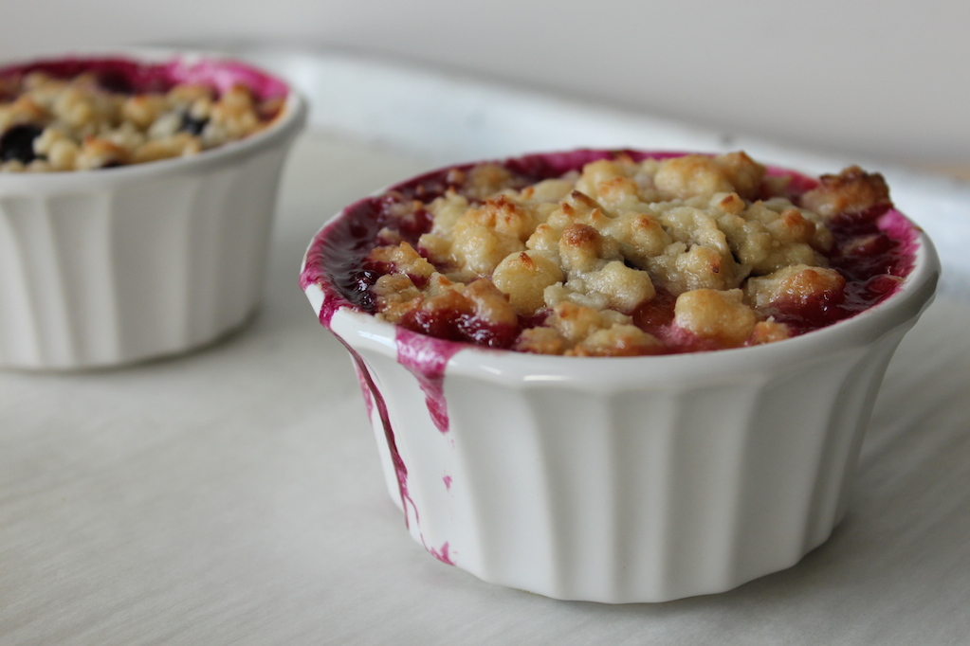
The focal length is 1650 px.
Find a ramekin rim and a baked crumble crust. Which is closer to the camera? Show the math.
Ramekin rim: at (586, 367), depth: about 23.3 cm
Baked crumble crust: at (620, 257), depth: about 26.6 cm
Comparison: 23.3 < 26.6
Answer: ramekin rim
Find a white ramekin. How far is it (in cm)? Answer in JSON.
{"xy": [629, 455], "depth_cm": 24.4}
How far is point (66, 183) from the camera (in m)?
0.326
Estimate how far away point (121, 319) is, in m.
0.349
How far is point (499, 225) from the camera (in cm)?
27.4
